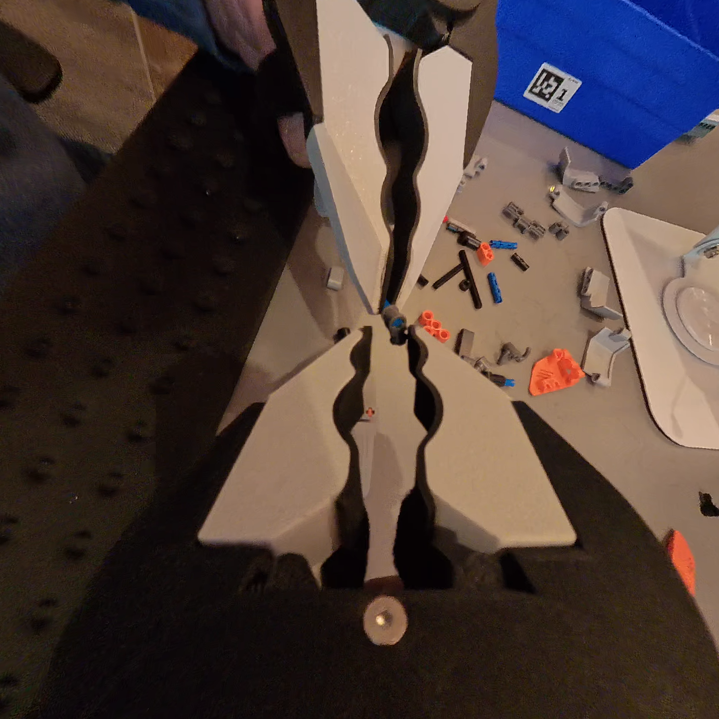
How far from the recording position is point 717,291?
328 mm

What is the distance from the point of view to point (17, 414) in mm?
153

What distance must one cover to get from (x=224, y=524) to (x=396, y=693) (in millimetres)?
39

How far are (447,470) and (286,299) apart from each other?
0.169 metres

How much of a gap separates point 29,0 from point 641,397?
1.928 m

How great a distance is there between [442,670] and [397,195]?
0.146 metres

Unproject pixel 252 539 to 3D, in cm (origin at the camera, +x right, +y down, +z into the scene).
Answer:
(-1.8, 3.1, 6.4)

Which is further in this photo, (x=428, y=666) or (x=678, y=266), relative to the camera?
(x=678, y=266)

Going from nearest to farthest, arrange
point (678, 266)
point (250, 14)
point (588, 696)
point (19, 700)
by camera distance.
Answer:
point (588, 696) < point (19, 700) < point (250, 14) < point (678, 266)

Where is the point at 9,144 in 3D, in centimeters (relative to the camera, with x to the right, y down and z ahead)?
(-16.2, -10.0, 19.0)

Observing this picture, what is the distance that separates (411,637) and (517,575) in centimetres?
2.2

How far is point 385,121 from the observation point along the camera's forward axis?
0.522 feet

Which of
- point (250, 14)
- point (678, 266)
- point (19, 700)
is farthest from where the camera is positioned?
point (678, 266)

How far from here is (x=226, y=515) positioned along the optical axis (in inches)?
2.70

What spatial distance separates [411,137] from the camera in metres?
0.144

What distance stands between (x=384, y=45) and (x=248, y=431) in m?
0.135

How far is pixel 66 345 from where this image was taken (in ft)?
0.546

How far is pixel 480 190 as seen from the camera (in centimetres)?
30.0

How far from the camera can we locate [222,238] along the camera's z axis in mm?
203

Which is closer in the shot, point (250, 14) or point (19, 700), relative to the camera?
point (19, 700)

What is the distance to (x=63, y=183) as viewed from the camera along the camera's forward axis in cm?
20.7

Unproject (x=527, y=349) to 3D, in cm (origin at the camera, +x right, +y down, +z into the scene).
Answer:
(11.4, -0.6, 23.9)

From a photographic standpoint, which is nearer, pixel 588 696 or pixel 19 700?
pixel 588 696
